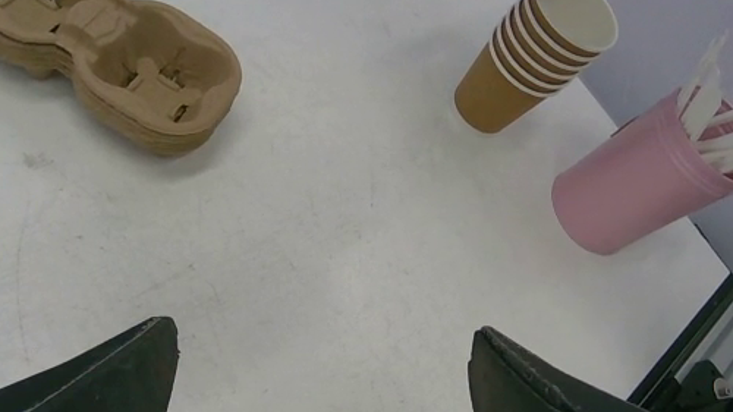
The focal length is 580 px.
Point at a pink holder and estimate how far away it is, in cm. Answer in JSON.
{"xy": [647, 178], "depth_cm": 52.1}
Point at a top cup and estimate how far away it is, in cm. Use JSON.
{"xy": [569, 6], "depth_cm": 50.6}
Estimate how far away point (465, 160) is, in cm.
58.8
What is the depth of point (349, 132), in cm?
54.2
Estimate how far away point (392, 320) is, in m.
0.484
